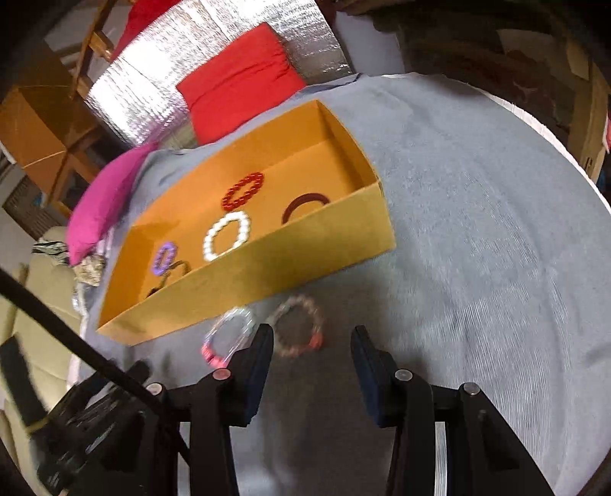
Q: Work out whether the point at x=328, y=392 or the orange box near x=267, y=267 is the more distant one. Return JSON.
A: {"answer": "orange box near x=267, y=267"}
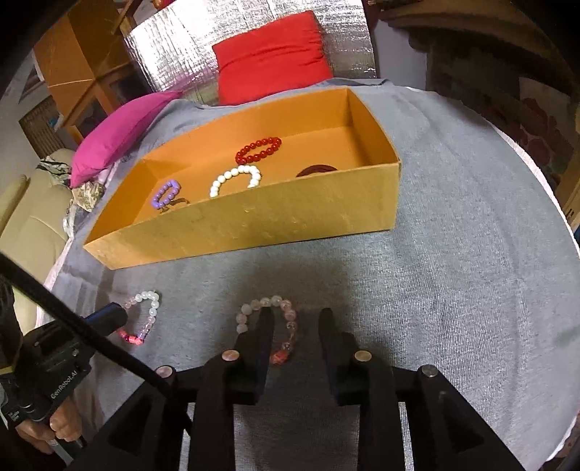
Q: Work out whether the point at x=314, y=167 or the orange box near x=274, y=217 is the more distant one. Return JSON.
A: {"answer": "point at x=314, y=167"}
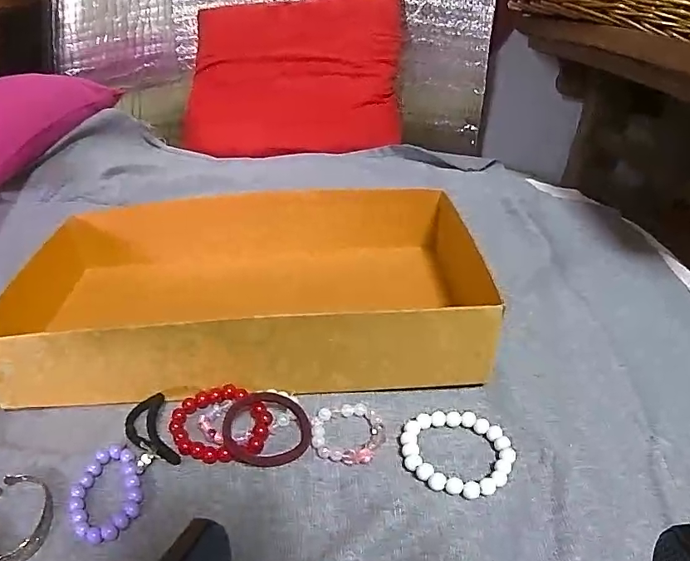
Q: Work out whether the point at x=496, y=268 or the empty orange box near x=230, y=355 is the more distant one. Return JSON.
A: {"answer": "point at x=496, y=268"}
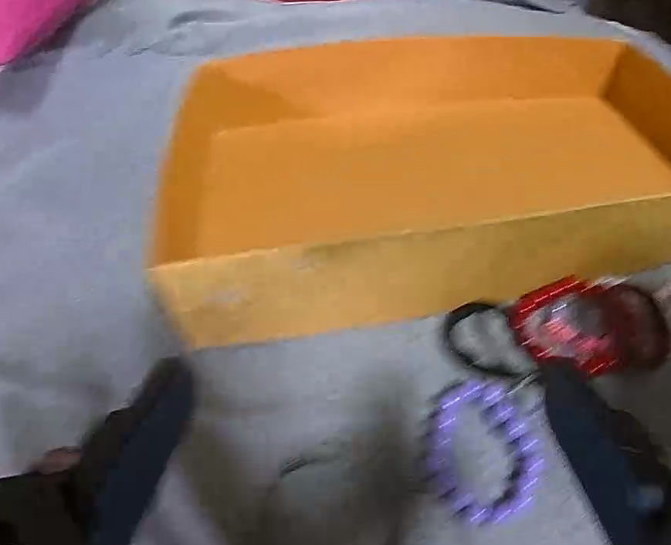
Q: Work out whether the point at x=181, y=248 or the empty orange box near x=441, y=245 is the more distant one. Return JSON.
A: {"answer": "point at x=181, y=248"}
